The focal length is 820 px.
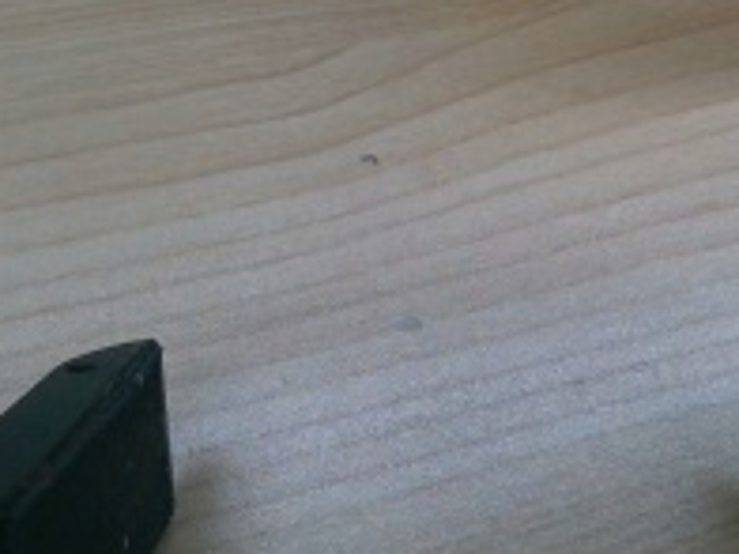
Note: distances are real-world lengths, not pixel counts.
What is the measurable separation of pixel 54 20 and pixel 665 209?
0.360 ft

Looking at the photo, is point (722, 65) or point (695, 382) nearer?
point (695, 382)

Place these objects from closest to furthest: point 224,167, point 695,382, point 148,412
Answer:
point 148,412 → point 695,382 → point 224,167

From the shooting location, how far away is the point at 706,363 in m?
0.110

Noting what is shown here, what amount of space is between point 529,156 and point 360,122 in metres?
0.028

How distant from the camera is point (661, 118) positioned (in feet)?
0.441

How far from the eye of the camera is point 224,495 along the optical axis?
101mm

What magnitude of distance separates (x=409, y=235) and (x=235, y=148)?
3.2 cm

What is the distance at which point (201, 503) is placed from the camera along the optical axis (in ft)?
0.330

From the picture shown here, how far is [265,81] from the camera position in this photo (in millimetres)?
140

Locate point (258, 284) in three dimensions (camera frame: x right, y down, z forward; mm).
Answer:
(-16, 1, 118)

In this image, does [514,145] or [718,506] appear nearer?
[718,506]

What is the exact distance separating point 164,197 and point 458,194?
1.77 inches

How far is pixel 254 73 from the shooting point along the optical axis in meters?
0.142

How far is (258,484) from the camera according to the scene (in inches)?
4.00

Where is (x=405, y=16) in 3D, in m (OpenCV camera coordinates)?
(0.006, -0.046, 0.149)

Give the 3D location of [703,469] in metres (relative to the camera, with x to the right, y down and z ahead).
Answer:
(0.043, 0.025, 0.101)

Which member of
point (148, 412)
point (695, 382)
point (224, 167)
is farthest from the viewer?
point (224, 167)

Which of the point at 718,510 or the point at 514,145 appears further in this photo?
the point at 514,145

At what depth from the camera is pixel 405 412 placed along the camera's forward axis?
0.107 metres

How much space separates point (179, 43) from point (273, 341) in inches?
2.46

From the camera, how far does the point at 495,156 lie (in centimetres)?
13.1

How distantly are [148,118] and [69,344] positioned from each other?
0.042 metres
